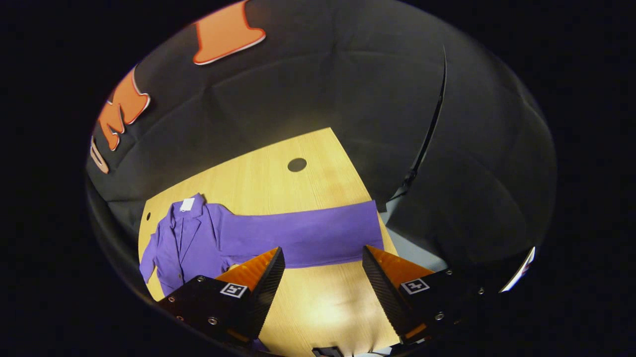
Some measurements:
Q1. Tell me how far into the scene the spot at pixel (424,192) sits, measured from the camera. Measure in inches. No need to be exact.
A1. 26

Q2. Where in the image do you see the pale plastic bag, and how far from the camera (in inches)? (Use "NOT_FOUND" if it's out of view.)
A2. NOT_FOUND

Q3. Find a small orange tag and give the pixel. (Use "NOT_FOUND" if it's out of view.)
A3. NOT_FOUND

